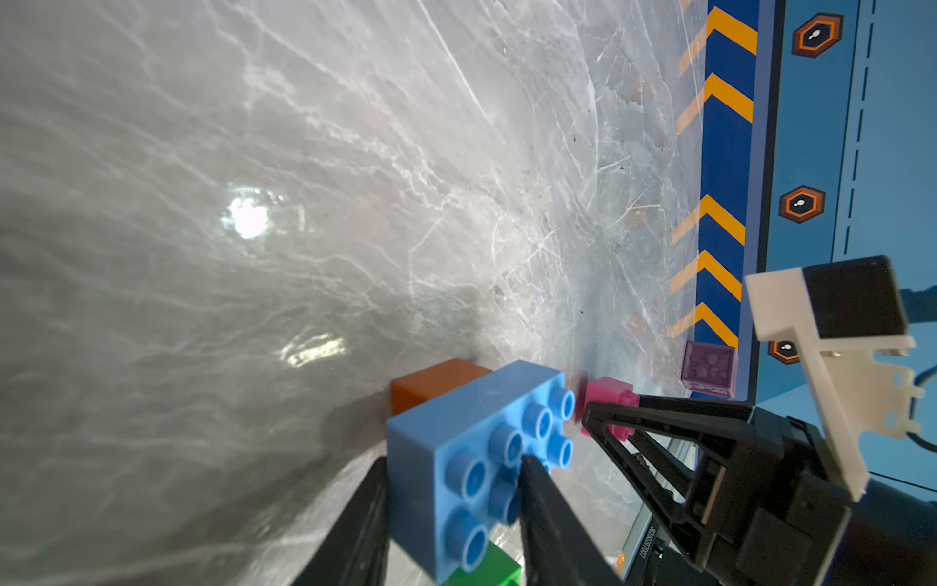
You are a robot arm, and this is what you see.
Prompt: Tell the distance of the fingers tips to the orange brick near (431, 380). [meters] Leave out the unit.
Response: 0.029

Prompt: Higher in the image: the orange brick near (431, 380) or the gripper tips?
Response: the orange brick near (431, 380)

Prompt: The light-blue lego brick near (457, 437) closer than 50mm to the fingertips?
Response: yes

